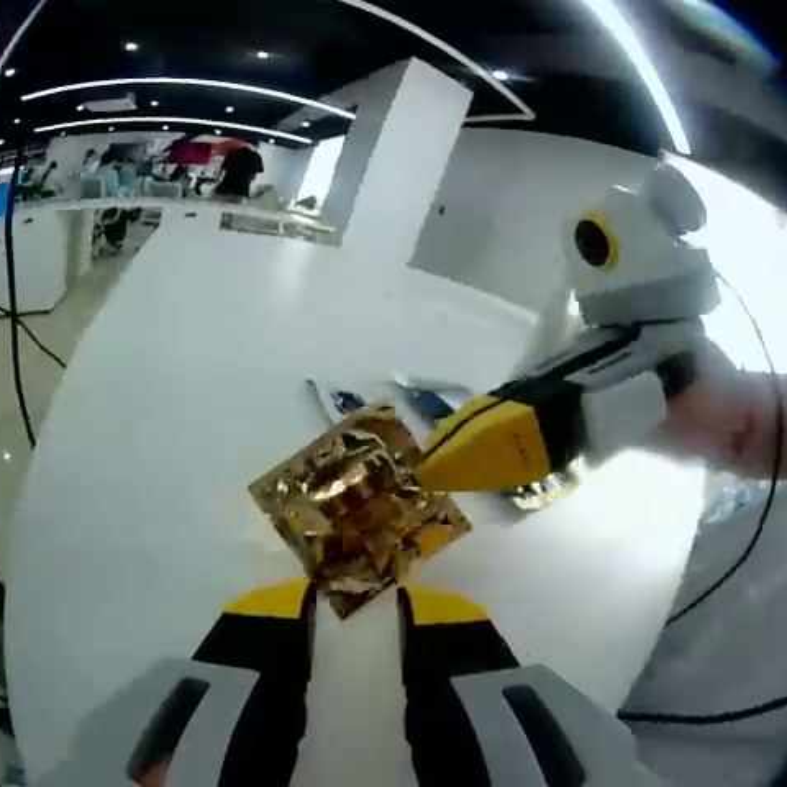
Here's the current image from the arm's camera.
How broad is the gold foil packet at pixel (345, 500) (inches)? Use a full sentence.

The gold foil packet at pixel (345, 500) is roughly 2in across.

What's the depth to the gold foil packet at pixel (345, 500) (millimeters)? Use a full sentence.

The range from the camera to the gold foil packet at pixel (345, 500) is 117mm.

